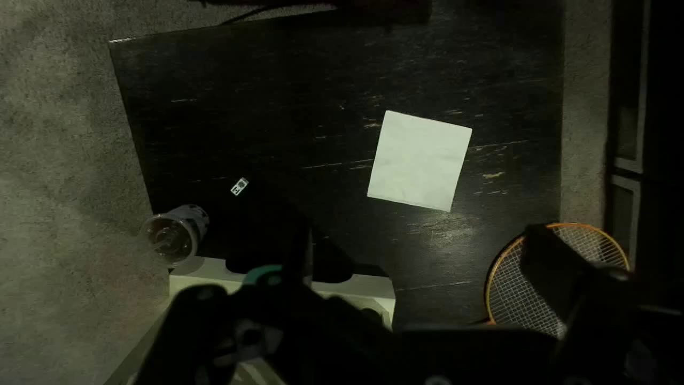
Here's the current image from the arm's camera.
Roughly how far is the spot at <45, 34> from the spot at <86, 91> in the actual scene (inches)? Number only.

6.7

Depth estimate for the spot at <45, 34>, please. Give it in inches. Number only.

42.4

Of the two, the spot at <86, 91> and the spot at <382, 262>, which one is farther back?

spot at <86, 91>

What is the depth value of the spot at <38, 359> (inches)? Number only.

55.2

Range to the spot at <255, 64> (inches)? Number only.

27.4

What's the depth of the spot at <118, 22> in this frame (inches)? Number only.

42.5

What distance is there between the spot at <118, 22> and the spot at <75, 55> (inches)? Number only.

6.1

